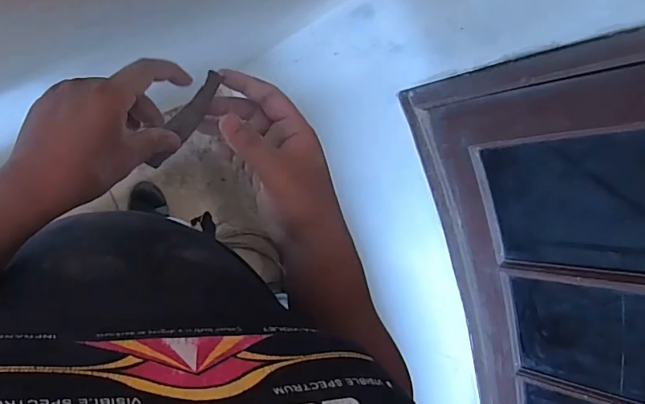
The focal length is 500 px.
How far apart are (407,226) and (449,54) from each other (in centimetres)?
36.1

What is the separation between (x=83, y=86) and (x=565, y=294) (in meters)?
0.763

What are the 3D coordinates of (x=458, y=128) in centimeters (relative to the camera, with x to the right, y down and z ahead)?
(22.7, -11.6, 78.5)

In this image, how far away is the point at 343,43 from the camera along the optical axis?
87.8cm

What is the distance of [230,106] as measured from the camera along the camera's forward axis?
0.386 m

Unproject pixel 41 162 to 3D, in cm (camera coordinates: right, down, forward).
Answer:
(-16.9, -2.5, 26.6)

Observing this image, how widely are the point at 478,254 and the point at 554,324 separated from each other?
189 millimetres

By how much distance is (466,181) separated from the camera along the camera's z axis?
0.813 metres

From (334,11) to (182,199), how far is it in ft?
2.437

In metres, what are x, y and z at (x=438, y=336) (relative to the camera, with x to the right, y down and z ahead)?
(0.254, 0.271, 0.994)

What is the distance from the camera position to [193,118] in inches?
14.25

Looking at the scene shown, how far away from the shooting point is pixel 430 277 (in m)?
0.953

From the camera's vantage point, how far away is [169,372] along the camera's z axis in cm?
21.2

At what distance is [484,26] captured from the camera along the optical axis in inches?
25.18

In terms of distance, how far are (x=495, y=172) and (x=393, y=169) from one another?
0.217m

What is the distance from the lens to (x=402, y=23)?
2.428ft

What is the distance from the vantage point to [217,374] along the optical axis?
222 mm

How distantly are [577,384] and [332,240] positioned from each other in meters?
0.672
